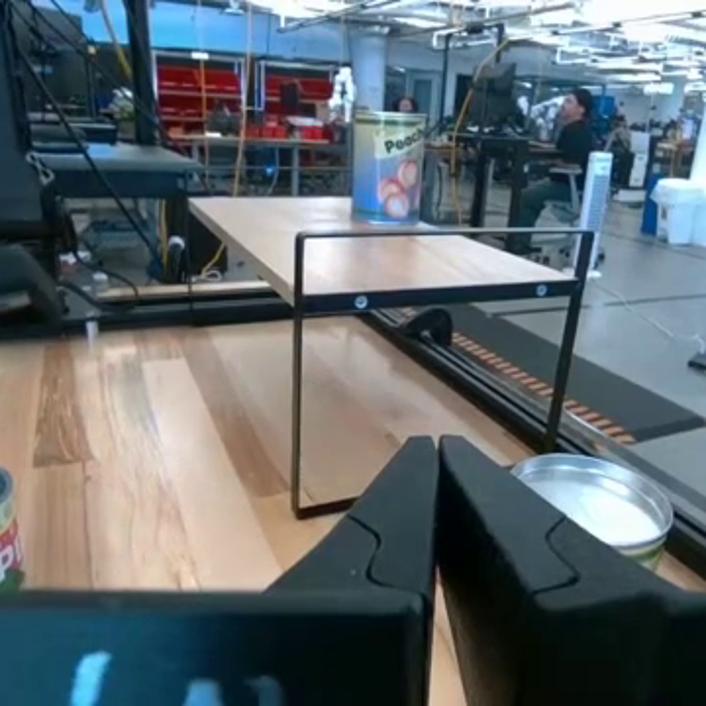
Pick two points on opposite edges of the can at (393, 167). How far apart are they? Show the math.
Physical span ≈ 6.3 cm
Opposite edges: (352, 167), (420, 167)
Apparent span = 420 - 352 = 68 px
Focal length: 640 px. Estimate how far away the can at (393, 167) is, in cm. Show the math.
Depth = focal length × physical span / apparent span = 640 × 6.3 / 68 = 59.3 cm
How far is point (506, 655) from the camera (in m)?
0.067
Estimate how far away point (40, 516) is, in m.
0.386
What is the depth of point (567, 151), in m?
4.007
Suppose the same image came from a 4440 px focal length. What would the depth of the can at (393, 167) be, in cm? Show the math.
Depth = focal length × physical span / apparent span = 4440 × 6.3 / 68 = 411.4 cm
